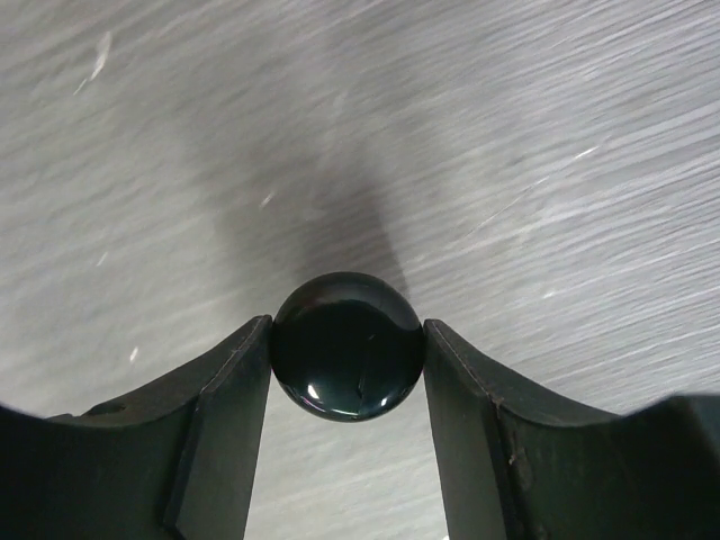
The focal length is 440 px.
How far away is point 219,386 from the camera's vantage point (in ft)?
0.300

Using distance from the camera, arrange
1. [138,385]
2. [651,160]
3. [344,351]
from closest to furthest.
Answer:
[344,351] < [651,160] < [138,385]

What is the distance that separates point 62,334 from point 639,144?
232mm

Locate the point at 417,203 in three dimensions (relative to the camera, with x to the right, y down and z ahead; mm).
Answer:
(23, -26, 161)

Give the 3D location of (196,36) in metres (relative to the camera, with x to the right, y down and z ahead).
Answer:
(-0.053, -0.079, 0.146)

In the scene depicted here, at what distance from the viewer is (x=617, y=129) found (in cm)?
15.3

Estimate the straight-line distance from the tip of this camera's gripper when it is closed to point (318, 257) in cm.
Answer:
3.3

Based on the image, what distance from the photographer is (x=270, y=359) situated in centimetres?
13.9

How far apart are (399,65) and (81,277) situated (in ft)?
0.469

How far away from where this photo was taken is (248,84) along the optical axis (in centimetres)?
15.0

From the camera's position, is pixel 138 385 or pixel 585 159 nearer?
pixel 585 159

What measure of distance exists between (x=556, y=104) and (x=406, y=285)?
3.23 inches

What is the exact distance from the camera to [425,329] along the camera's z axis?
14.3 cm

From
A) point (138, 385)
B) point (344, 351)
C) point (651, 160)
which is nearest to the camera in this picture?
point (344, 351)

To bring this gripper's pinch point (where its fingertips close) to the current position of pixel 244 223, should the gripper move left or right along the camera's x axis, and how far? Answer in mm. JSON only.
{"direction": "left", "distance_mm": 38}

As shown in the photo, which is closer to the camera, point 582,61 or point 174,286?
point 582,61

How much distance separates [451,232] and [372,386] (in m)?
0.066

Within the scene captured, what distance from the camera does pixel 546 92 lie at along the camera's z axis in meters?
0.150

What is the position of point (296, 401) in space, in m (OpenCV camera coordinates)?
(-0.018, 0.039, 0.138)

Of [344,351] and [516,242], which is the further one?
[516,242]

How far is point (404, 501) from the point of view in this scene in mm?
201

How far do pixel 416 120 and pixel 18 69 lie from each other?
5.41 inches

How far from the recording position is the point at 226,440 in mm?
97

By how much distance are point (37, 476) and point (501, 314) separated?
0.157m

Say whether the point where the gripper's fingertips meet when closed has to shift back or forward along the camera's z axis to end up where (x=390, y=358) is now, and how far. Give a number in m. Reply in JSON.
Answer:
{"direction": "back", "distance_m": 0.018}

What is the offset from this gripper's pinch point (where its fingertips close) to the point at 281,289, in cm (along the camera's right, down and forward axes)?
(-2.6, -1.2, 2.2)

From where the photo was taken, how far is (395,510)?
0.664 feet
